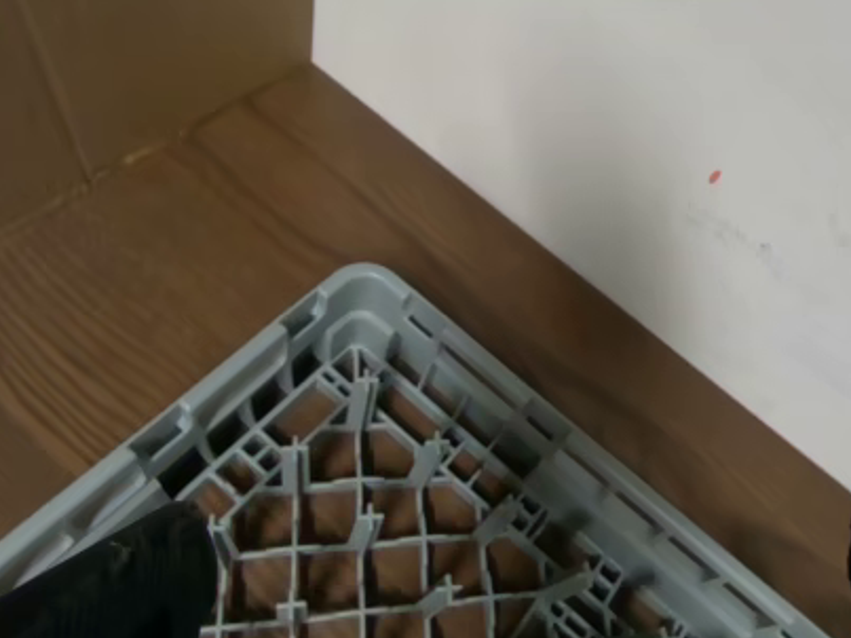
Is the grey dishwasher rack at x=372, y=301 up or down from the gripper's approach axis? down
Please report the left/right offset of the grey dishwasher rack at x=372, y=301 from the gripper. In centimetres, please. left 9.6
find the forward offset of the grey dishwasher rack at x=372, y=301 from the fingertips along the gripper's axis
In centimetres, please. 31.5
